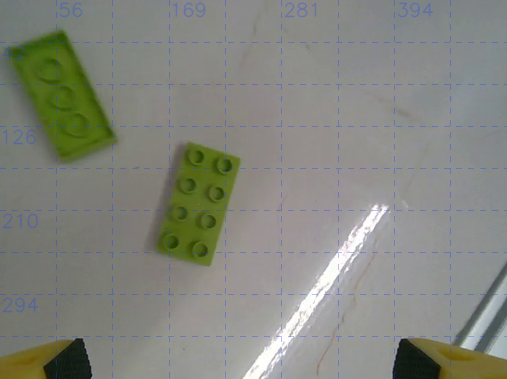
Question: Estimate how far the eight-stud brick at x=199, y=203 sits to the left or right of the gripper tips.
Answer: 21 mm left.

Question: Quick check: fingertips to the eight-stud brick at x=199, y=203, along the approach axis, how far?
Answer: 116 mm.

